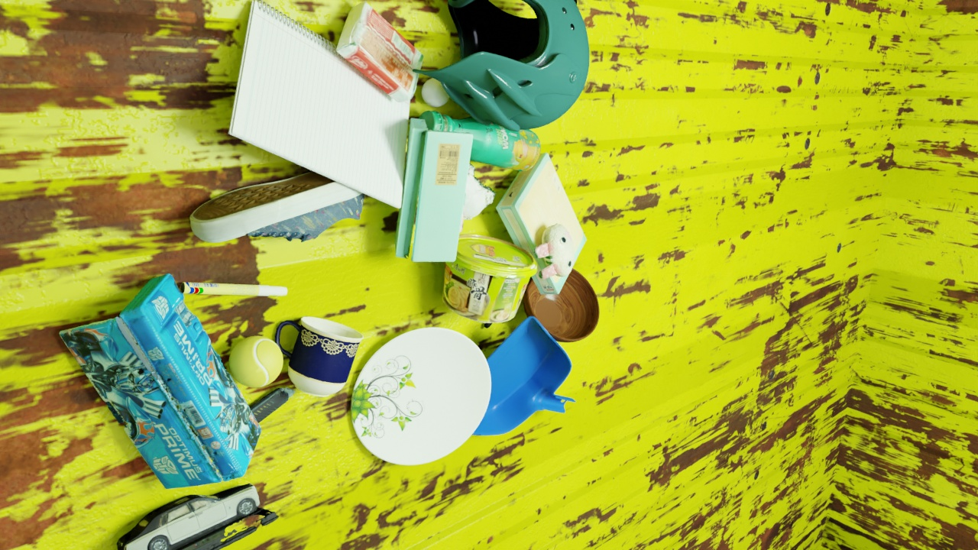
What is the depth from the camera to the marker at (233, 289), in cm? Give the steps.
Edges: (180, 288), (287, 291)
Real size parallel to the image plane ≈ 13.4 cm
Size in the image = √((287 - 180)² + (291 - 288)²) = 107 px
Focal length ≈ 700 px
Depth = focal length × real size / size in the image = 700 × 13.4 / 107 = 87.7 cm
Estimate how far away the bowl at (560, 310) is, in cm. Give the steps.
Edges: (523, 305), (598, 305)
Real size parallel to the image plane ≈ 13.4 cm
Size in the image = 598 - 523 = 75 px
Depth = focal length × real size / size in the image = 700 × 13.4 / 75 = 125.1 cm
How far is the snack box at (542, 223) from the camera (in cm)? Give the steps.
Edges: (519, 173), (568, 276)
Real size parallel to the image plane ≈ 19.2 cm
Size in the image = √((568 - 519)² + (276 - 173)²) = 114 px
Depth = focal length × real size / size in the image = 700 × 19.2 / 114 = 117.9 cm
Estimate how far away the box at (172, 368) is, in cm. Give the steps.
Edges: (132, 298), (240, 477)
Real size parallel to the image plane ≈ 24.5 cm
Size in the image = √((240 - 132)² + (477 - 298)²) = 209 px
Depth = focal length × real size / size in the image = 700 × 24.5 / 209 = 82.1 cm
